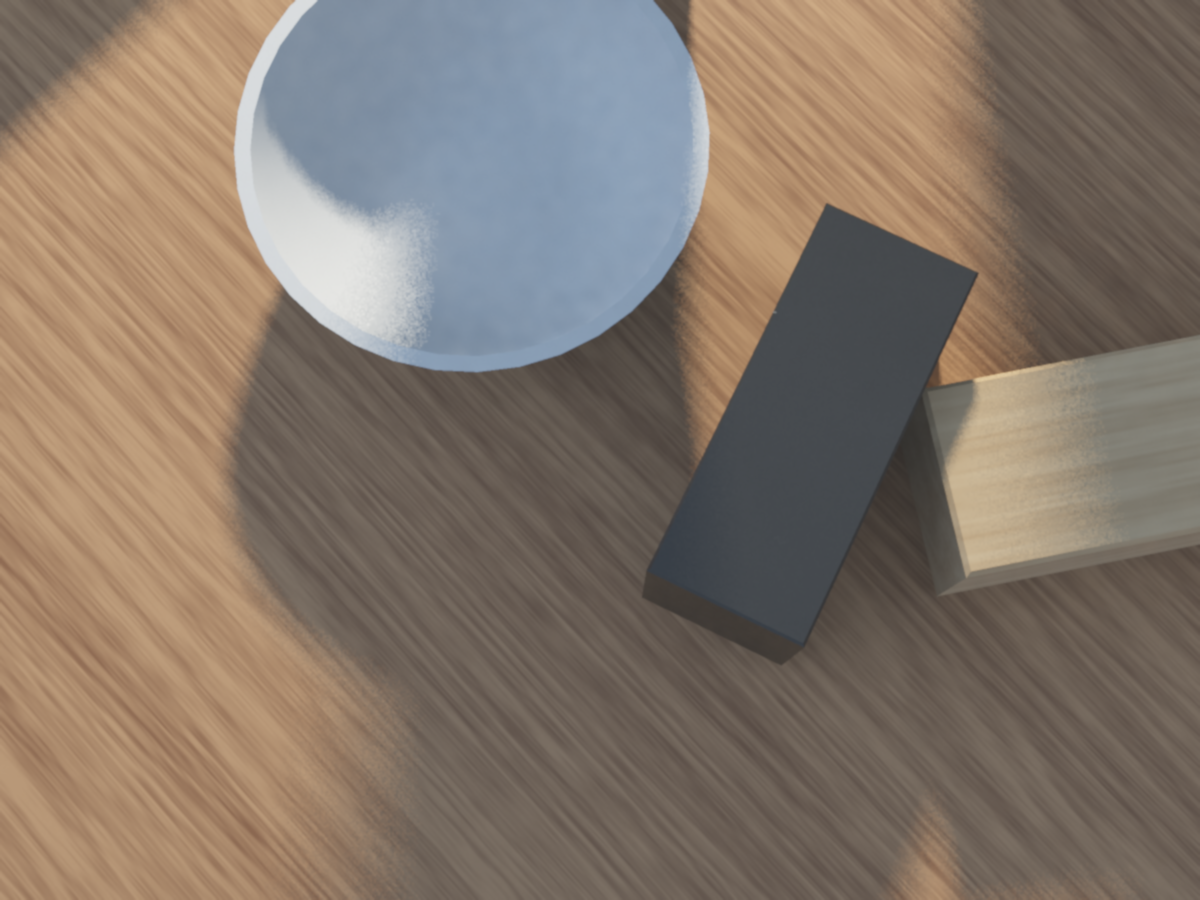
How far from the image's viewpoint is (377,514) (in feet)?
1.113

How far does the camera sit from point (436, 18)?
346mm

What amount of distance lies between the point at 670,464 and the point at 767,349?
0.150 feet

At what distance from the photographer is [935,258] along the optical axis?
0.307 m

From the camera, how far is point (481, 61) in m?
0.352

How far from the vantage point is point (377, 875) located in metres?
0.325

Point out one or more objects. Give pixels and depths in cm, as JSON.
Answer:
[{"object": "bowl", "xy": [471, 170], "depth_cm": 34.9}]

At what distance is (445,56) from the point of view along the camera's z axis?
0.351 metres

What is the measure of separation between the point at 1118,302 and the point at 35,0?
9.21 inches

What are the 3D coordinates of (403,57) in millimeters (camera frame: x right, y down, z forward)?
(-40, -80, 349)

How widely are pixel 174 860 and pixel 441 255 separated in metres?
0.129

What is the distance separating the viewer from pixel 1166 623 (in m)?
0.334

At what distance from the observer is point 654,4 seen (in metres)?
0.329

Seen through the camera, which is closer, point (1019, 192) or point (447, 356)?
point (447, 356)

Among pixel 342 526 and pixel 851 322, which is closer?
pixel 851 322

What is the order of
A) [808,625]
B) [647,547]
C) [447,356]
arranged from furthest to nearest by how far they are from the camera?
1. [647,547]
2. [447,356]
3. [808,625]

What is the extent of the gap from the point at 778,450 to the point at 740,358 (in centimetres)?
4.9

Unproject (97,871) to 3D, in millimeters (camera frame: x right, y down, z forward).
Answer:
(-96, 80, 326)
